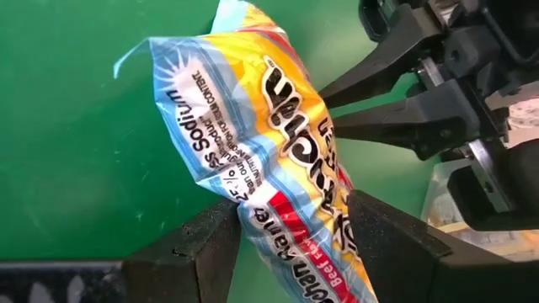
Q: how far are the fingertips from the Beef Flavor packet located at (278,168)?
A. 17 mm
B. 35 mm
A
